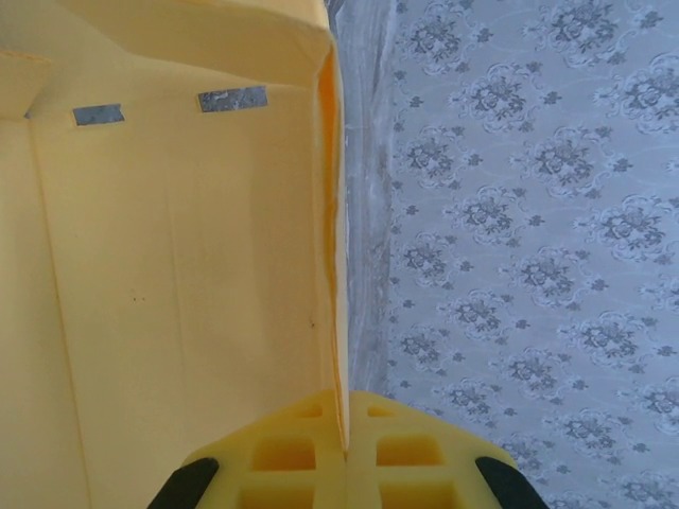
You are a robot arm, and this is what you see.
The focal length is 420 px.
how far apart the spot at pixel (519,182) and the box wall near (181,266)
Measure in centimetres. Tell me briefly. About 37.7 cm, straight-line.
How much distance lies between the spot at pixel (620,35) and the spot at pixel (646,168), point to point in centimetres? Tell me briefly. My estimate is 11.5 cm.
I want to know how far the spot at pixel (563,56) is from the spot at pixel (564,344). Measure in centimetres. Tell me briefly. Looks like 28.5 cm.
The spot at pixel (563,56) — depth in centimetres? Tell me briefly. Approximately 36.6 cm.
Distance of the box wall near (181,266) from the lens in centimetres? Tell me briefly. About 12.0 cm from the camera.
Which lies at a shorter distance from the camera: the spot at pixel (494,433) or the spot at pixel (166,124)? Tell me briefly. The spot at pixel (166,124) is nearer the lens.
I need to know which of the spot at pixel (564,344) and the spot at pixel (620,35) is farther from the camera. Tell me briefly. The spot at pixel (564,344), by depth.
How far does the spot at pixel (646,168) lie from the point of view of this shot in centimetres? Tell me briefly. 36.4 cm.
